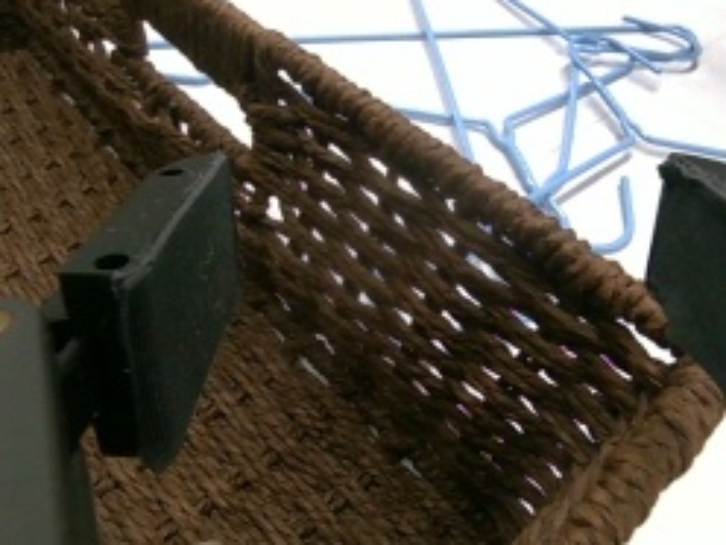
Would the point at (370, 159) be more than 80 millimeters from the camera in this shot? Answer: Yes
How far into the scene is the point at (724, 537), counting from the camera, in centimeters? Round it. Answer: About 21 centimeters
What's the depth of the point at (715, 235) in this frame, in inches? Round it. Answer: About 3 inches
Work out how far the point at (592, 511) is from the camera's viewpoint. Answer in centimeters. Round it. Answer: About 9 centimeters
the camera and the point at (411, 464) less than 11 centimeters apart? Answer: No
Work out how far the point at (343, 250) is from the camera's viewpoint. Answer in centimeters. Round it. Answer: About 19 centimeters
